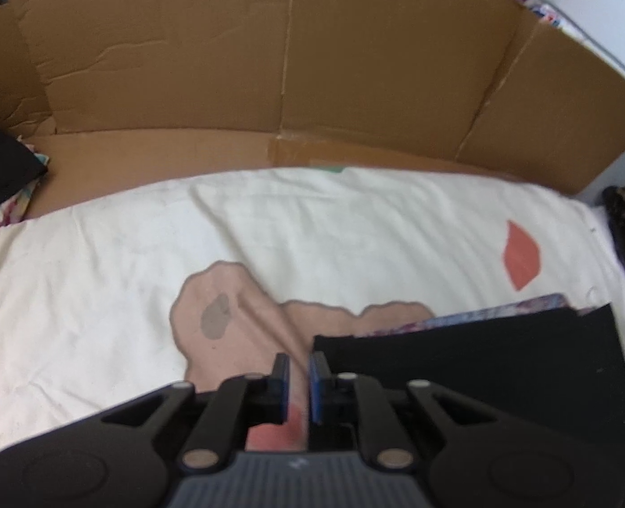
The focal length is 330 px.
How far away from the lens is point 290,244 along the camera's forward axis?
25.7 cm

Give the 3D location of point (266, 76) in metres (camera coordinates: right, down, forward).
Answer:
(-0.047, -0.188, 0.314)

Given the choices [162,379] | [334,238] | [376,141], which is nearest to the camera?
[162,379]

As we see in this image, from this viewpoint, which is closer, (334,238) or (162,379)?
(162,379)

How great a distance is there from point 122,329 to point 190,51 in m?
0.277

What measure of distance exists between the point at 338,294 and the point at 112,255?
0.178 meters

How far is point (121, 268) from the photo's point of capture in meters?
0.224

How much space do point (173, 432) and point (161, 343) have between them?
0.154 m

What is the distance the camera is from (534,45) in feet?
0.734

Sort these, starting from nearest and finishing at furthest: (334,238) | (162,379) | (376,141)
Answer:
1. (162,379)
2. (334,238)
3. (376,141)

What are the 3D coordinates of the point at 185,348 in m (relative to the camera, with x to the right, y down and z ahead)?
(-0.083, 0.061, 0.201)

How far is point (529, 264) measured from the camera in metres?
0.281

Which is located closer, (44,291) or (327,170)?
(44,291)

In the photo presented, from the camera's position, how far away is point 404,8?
243 mm

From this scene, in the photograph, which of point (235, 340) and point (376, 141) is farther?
point (376, 141)

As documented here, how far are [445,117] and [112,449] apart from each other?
0.405 metres

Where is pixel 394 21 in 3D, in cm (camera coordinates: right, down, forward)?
(8.1, -22.4, 25.5)

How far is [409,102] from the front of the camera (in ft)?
1.093

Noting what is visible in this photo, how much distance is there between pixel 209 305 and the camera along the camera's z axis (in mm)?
217

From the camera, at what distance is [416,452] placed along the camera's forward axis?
5.5cm

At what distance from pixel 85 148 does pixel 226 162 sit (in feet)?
0.611

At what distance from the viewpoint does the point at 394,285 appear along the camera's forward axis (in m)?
0.244

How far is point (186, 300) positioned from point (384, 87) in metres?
0.287
